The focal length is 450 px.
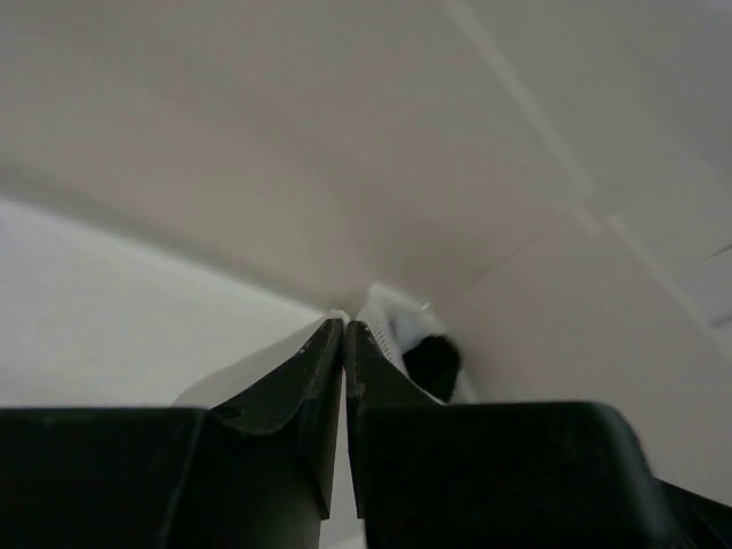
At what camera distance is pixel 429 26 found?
557 mm

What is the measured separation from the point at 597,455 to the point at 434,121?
27.18 inches

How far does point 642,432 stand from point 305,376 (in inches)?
33.34

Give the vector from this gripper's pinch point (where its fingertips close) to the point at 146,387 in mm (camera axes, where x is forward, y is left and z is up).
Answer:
(405, 259, -117)

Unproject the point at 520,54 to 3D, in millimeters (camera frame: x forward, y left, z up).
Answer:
(615, -227, 315)

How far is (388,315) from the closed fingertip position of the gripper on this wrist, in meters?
0.828

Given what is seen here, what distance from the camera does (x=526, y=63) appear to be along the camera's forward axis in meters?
0.628

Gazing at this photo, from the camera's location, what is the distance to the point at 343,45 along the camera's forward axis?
1.802 ft

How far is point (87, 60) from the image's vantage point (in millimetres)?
490

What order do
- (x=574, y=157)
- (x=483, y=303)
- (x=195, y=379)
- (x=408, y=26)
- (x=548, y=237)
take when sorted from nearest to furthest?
(x=408, y=26)
(x=195, y=379)
(x=574, y=157)
(x=548, y=237)
(x=483, y=303)

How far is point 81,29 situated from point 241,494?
58.2 centimetres

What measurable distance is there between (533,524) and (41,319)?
61.0cm

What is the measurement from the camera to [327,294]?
0.933 m

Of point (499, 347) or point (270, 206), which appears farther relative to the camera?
point (499, 347)

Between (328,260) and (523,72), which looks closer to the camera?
(523,72)

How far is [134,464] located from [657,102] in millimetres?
927

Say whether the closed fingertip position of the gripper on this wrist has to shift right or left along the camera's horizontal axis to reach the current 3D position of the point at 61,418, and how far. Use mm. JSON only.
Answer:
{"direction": "left", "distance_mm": 18}

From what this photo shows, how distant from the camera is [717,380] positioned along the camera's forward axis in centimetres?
69.3

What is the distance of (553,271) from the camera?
0.928m

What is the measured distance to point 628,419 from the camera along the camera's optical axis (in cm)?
76.3

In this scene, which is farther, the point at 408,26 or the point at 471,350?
the point at 471,350

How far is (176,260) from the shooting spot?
2.375 ft

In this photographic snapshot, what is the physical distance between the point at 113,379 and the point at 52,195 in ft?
0.892

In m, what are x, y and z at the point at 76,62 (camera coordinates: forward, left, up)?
(0.489, 0.312, 0.242)

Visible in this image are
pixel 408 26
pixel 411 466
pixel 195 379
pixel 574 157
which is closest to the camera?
pixel 411 466

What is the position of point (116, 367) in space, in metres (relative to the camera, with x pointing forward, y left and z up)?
(0.540, 0.294, -0.106)

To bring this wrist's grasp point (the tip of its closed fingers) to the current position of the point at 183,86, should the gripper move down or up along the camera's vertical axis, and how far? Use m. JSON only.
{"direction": "up", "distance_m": 0.253}
